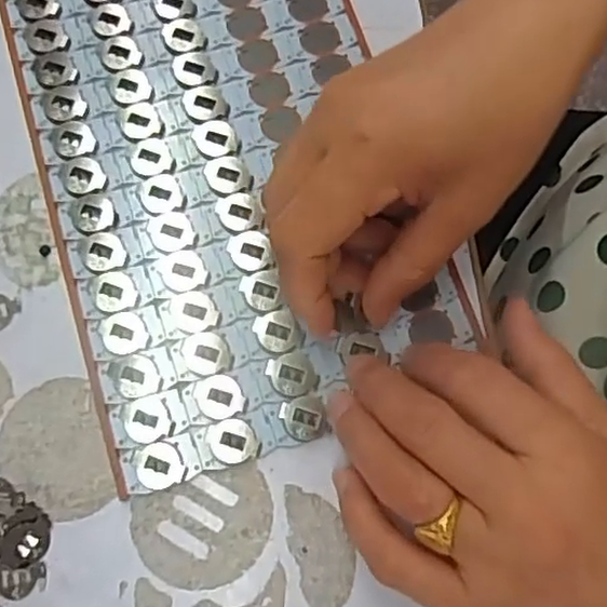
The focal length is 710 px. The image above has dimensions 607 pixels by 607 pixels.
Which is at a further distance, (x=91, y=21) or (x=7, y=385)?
(x=91, y=21)

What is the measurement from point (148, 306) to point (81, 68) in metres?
0.117

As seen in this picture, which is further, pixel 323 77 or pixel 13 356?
pixel 323 77

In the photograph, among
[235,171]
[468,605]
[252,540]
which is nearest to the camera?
[468,605]

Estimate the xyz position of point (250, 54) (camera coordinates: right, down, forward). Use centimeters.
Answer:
(-2.5, -11.5, 32.3)

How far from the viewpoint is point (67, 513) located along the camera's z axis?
273mm

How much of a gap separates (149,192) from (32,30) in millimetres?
99

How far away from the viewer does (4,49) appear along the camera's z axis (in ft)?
1.045

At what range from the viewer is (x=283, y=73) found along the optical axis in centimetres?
32.1

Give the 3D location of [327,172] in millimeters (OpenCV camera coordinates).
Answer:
(8, -42, 225)

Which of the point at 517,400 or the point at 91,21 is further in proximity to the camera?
the point at 91,21

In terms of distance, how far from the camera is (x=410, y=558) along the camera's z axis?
23.6cm

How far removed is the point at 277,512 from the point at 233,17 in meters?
0.222

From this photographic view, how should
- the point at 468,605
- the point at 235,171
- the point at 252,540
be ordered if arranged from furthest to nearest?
the point at 235,171 > the point at 252,540 > the point at 468,605

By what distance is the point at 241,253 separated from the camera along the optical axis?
29.5 cm

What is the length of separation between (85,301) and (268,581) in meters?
0.132

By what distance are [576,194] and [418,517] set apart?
225 mm

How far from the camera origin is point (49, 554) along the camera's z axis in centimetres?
26.9

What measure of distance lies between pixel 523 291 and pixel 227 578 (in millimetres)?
209

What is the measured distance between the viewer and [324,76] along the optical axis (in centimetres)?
32.1

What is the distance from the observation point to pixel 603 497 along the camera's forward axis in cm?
22.6

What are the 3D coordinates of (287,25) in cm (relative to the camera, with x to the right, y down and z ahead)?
(-0.7, -13.0, 32.6)

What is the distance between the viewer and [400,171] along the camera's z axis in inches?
8.92
